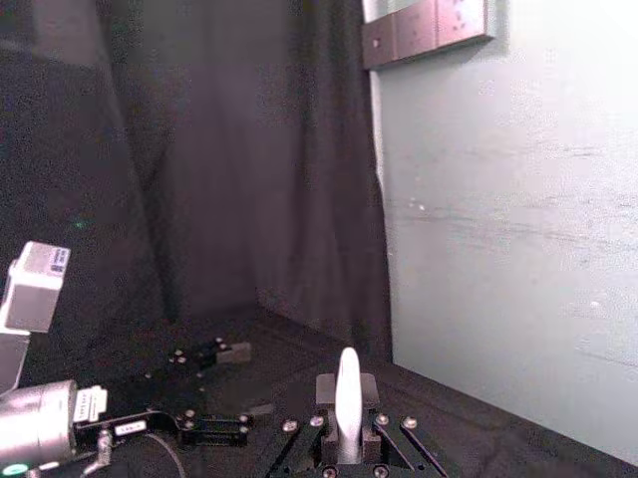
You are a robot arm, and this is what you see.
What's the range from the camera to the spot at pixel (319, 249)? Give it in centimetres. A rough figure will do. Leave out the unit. 90
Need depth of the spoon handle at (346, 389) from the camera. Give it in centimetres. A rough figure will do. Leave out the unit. 14
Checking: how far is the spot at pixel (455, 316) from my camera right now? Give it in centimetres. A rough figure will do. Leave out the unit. 83
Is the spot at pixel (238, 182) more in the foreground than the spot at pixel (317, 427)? No.
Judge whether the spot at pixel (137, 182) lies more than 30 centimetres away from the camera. Yes.
